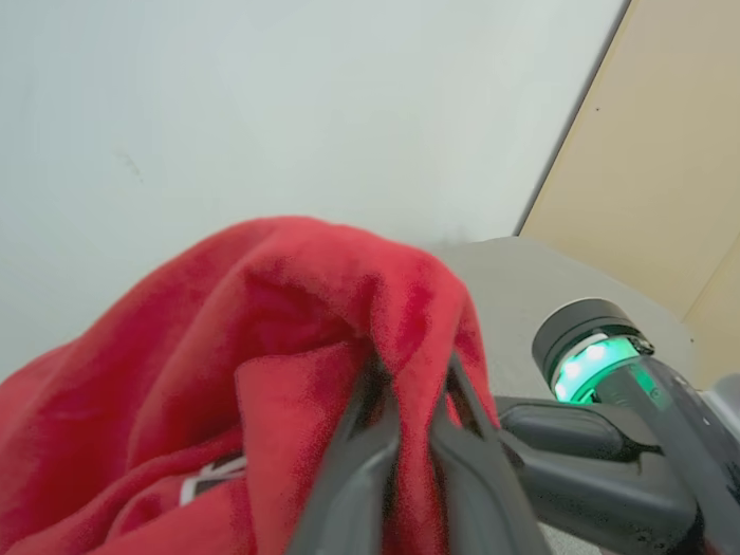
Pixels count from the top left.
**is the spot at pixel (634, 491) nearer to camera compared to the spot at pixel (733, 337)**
yep

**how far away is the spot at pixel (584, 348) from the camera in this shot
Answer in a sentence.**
The depth is 19 centimetres.

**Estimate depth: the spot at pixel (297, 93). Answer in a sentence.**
The camera is 73 centimetres from the spot at pixel (297, 93).

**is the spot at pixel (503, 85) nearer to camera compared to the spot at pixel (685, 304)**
yep

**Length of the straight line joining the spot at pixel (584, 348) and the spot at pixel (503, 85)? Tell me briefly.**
Close to 114 centimetres.

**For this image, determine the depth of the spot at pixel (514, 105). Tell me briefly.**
130 centimetres from the camera.

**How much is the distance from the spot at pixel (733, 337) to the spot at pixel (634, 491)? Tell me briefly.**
169 centimetres

